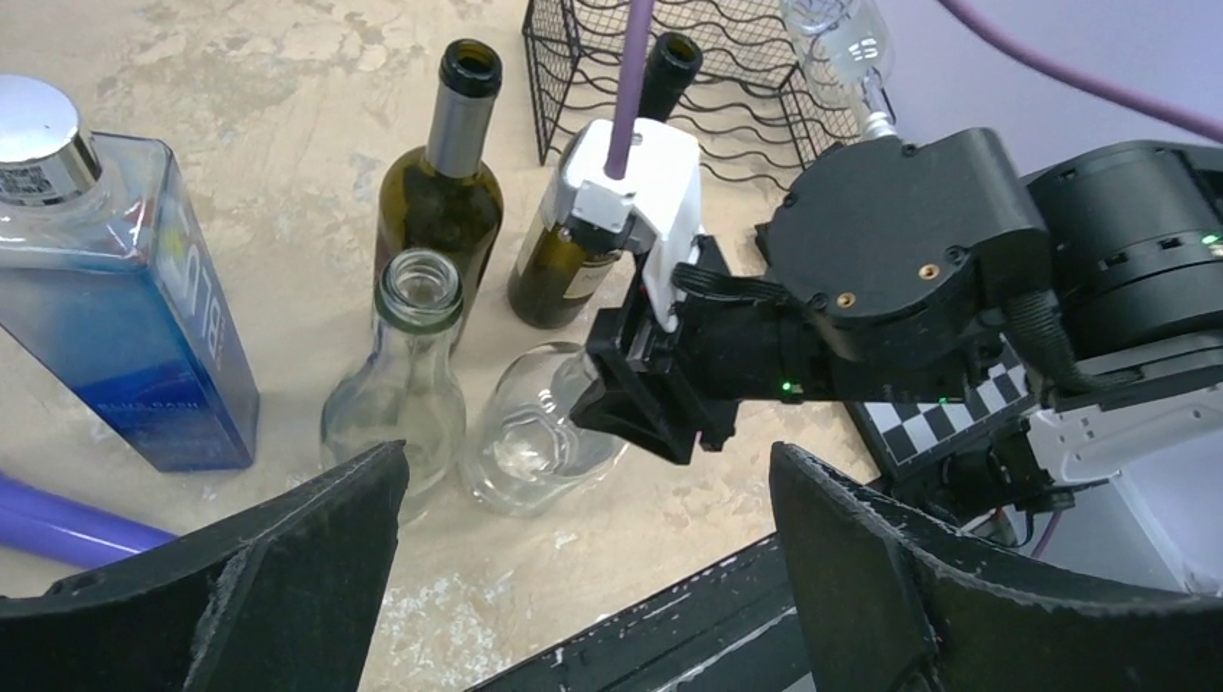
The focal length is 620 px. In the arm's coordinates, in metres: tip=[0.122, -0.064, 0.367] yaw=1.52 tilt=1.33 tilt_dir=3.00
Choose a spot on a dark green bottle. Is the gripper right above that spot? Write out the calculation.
Dark green bottle: at (439, 198)
Going straight down, the gripper lands at: (434, 595)
Error right in the image ≈ -0.043 m
Error up in the image ≈ 0.187 m
Image right, in the arm's axes = (cos(yaw), sin(yaw)) = (cos(1.52), sin(1.52)) = (0.051, 0.999)
Image up, in the arm's axes = (-sin(yaw), cos(yaw)) = (-0.999, 0.051)
Move = error right · image right + error up · image up = -0.043 · (0.051, 0.999) + 0.187 · (-0.999, 0.051) = (-0.189, -0.033) m
New position = tip + move = (0.122, -0.064) + (-0.189, -0.033) = (-0.067, -0.097) m
Length of the move = √((-0.189)² + (-0.033)²) = 0.192 m
Lined up (within 0.02 m)? 0.192 ≥ 0.02, so no
